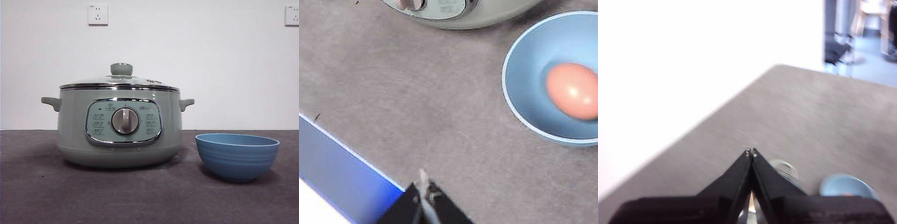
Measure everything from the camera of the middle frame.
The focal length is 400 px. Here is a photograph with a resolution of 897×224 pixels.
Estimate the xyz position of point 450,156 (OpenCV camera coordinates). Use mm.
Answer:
(2, 43, 387)

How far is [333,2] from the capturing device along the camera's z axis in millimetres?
509

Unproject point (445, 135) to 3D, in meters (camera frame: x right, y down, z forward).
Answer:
(-0.003, 0.023, 0.398)

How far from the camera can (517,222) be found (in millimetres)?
349

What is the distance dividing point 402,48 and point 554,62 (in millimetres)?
169

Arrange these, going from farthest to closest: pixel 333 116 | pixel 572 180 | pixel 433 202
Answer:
pixel 333 116 > pixel 572 180 > pixel 433 202

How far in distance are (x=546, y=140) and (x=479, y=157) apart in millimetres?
63

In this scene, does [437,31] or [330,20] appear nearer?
[437,31]

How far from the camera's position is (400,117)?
16.46 inches

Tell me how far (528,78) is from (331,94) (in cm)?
22.0

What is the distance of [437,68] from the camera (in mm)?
432

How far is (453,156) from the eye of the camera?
38.7cm

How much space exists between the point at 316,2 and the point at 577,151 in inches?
14.59

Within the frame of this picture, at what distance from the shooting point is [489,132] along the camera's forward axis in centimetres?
38.9

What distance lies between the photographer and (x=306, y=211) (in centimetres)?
40.9

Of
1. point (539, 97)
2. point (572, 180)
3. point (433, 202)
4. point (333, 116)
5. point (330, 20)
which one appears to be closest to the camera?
point (433, 202)

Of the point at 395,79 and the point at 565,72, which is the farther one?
the point at 395,79

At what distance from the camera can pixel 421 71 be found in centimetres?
43.6

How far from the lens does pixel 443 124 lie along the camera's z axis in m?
0.403

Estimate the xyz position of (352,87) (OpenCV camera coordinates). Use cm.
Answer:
(-10.8, -2.8, 44.8)

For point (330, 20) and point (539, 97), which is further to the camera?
point (330, 20)

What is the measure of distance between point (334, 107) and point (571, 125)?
0.250 metres

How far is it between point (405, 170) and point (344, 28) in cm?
20.4
